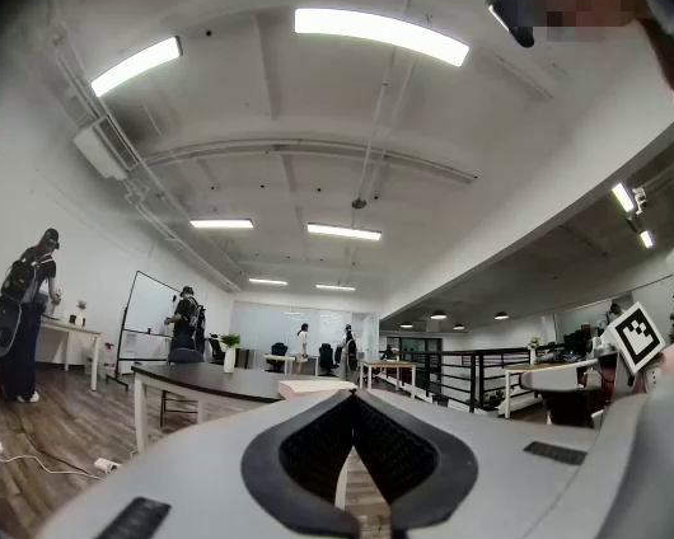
Which is further off, the spot at pixel column 310, row 368 or the spot at pixel column 469, row 243? Answer in JSON. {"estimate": "spot at pixel column 310, row 368"}
Is the gap between the camera and the spot at pixel column 225, row 135 smaller than 5m? Answer in JSON. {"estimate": true}
Okay, the spot at pixel column 244, row 253 versus the spot at pixel column 356, row 146: which one's closer to the camera? Answer in JSON. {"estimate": "spot at pixel column 356, row 146"}
Guess how far the spot at pixel column 363, row 154 is from the lens. Give it in m. A rough figure will do. Answer in JSON. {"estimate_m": 2.5}
Judge whether the spot at pixel column 225, row 233 lies more than 2m away from the camera. Answer in JSON. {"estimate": true}
Measure the straight-line distance from the spot at pixel column 225, row 233 to the spot at pixel column 310, row 368. Give it in m. A rough figure will do. Answer in JSON. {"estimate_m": 4.7}
